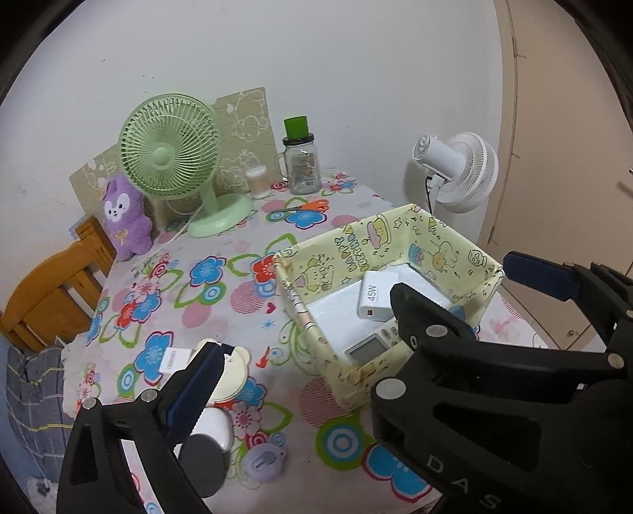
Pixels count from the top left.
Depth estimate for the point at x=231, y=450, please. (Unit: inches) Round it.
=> 8 inches
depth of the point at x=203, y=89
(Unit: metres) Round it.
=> 0.41 metres
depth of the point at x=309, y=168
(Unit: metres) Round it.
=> 0.52 metres
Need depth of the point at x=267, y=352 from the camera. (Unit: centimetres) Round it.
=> 28 centimetres
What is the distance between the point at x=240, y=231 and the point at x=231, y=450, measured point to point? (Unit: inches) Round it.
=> 16 inches
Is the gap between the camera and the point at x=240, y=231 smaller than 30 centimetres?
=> no
